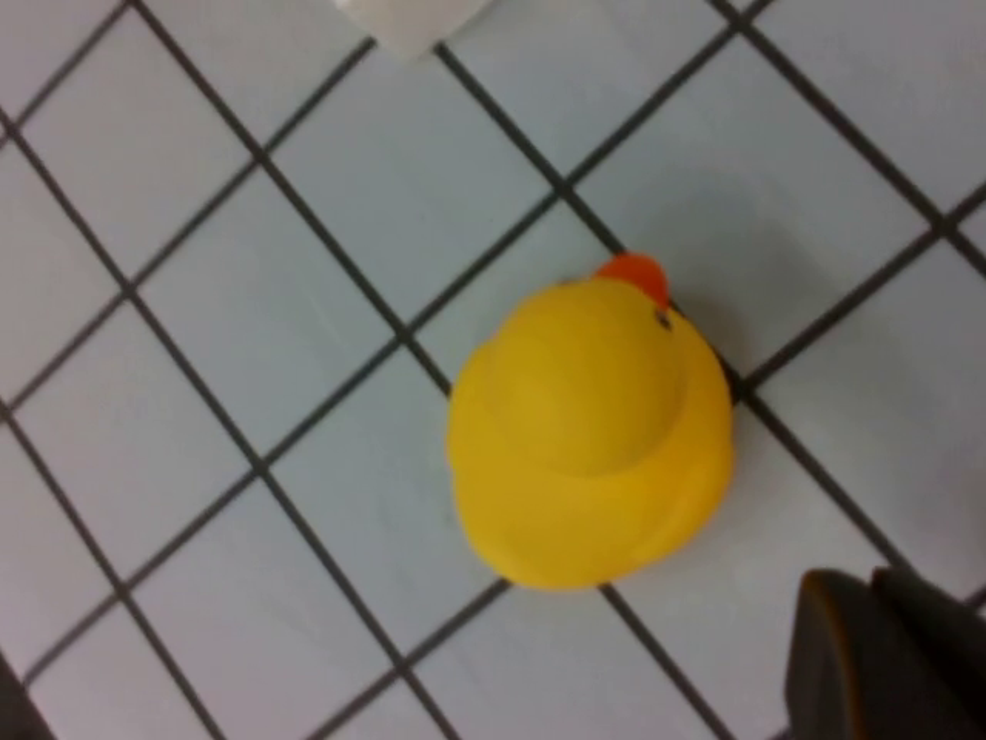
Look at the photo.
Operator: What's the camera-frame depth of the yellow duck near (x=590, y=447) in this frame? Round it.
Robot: roughly 13 centimetres
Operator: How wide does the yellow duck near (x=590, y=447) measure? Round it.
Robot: roughly 5 centimetres
